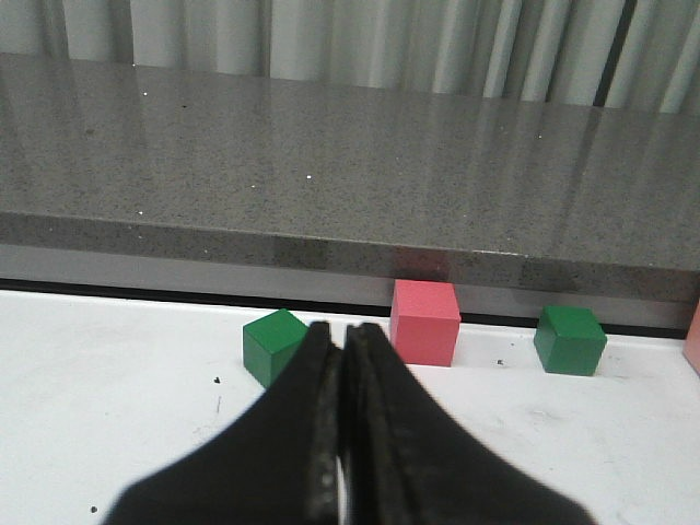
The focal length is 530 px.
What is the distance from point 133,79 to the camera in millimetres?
987

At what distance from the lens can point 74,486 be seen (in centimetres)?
39.2

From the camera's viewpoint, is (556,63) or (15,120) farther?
(556,63)

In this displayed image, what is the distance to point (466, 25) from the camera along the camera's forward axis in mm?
1037

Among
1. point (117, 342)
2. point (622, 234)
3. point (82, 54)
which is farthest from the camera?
point (82, 54)

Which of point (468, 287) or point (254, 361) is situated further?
point (468, 287)

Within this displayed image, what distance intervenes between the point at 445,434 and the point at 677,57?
48.67 inches

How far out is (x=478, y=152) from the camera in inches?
31.84

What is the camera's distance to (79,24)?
103.6cm

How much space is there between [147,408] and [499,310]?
36.5cm

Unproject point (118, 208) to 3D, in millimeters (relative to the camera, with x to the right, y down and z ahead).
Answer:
(-242, -31, 563)

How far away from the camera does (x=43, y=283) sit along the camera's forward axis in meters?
0.59

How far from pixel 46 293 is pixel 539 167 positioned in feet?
2.14

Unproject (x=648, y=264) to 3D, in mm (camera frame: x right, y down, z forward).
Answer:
(307, 27, 560)

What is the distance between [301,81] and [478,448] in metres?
1.08

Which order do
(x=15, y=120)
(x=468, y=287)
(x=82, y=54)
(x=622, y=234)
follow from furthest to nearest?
1. (x=82, y=54)
2. (x=15, y=120)
3. (x=622, y=234)
4. (x=468, y=287)

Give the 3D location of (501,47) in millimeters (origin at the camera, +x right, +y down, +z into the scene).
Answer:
(293, -371, 1051)

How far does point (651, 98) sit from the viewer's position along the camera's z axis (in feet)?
3.67

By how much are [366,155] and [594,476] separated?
478mm

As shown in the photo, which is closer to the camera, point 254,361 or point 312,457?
point 312,457

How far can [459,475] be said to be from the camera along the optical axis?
6.4 cm

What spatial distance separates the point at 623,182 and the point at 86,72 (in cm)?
93.0

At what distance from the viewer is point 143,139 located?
2.418 ft
